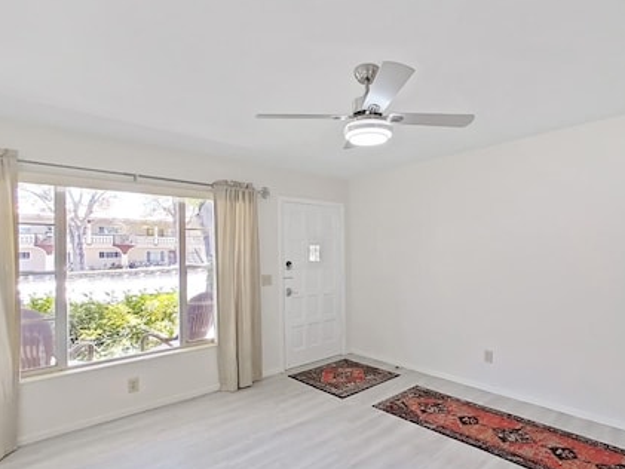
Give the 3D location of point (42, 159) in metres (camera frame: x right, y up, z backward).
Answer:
(-2.06, 0.56, -3.18)

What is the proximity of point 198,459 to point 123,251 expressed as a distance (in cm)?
194

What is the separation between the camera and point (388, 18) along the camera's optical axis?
1704mm

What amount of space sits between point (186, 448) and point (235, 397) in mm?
964

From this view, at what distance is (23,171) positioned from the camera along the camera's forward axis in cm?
311

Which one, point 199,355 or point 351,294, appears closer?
point 199,355

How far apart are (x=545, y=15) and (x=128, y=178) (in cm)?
330

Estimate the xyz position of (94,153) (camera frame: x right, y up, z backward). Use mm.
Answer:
(-1792, 662, -3400)

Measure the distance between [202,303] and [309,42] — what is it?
2917mm

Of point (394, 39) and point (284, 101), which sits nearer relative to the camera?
point (394, 39)

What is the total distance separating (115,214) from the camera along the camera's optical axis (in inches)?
142

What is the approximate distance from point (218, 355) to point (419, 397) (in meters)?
2.05

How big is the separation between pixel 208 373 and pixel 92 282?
137cm

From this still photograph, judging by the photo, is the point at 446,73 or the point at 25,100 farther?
the point at 25,100

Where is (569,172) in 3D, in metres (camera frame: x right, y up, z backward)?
(2.22, 0.52, -3.08)

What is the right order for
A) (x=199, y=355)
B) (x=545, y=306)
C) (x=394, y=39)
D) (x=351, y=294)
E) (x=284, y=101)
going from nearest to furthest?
(x=394, y=39) → (x=284, y=101) → (x=545, y=306) → (x=199, y=355) → (x=351, y=294)

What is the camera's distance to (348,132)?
2.26m

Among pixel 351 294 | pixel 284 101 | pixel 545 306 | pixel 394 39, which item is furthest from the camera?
pixel 351 294

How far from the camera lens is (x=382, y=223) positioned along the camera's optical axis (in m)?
4.76

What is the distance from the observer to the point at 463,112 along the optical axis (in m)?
2.73

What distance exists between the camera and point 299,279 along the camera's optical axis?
472 centimetres

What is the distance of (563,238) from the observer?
10.2 ft

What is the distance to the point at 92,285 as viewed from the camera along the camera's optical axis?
3464 millimetres
